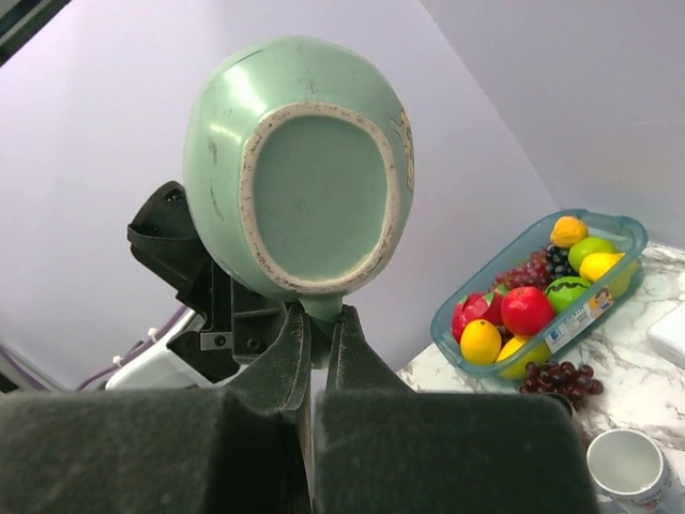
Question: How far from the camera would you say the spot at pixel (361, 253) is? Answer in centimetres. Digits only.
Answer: 10.7

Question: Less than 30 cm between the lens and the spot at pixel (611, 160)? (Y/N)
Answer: N

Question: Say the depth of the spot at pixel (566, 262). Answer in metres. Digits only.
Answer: 0.751

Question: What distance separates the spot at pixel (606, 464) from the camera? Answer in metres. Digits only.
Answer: 0.436

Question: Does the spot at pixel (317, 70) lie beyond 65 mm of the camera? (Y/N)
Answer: Y

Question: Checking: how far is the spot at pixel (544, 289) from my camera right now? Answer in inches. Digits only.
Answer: 29.5

